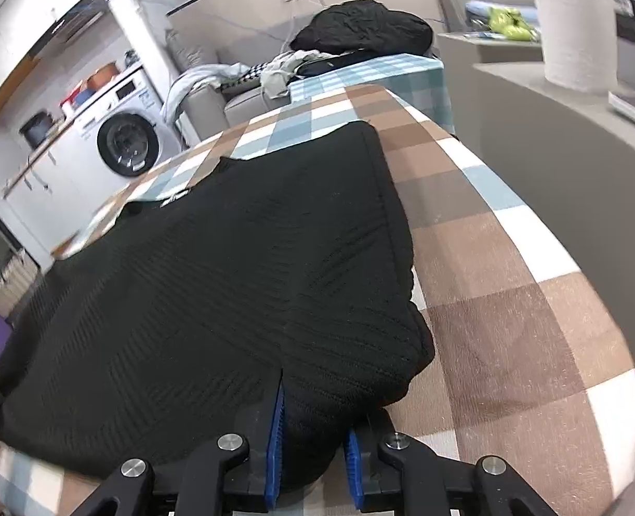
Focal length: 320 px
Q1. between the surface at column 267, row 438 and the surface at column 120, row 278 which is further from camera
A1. the surface at column 120, row 278

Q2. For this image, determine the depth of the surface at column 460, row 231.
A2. approximately 18.6 centimeters

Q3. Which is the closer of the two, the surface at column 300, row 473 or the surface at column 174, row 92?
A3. the surface at column 300, row 473

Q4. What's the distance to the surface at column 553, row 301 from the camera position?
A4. approximately 12.8 centimeters

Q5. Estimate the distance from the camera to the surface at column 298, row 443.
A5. approximately 8.9 centimeters

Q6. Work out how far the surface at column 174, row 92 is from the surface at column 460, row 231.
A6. approximately 182.3 centimeters

